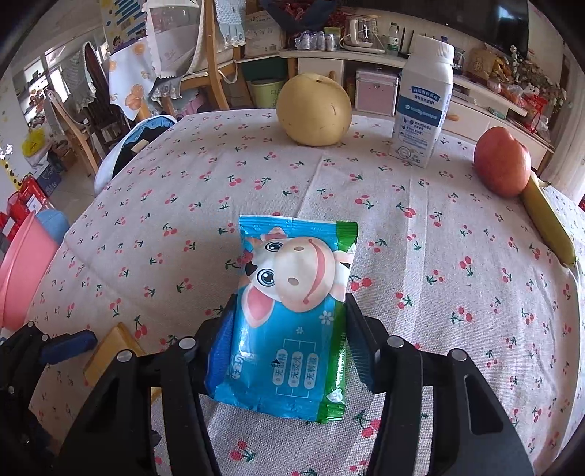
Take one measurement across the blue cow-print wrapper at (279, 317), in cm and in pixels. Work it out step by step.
Physical size ~ 5.1 cm
Opposite edges: (234, 314), (345, 323)
Size in pixels = sqrt((345 - 234)**2 + (323 - 314)**2) = 111 px
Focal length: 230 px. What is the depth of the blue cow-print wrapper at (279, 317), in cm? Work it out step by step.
Depth = focal length * physical size / size in pixels = 230 * 5.1 / 111 = 10.6 cm
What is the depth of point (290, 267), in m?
0.11
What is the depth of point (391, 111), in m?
0.96
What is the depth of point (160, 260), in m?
0.15
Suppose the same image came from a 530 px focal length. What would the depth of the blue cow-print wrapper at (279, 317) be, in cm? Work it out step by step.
Depth = focal length * physical size / size in pixels = 530 * 5.1 / 111 = 24.4 cm
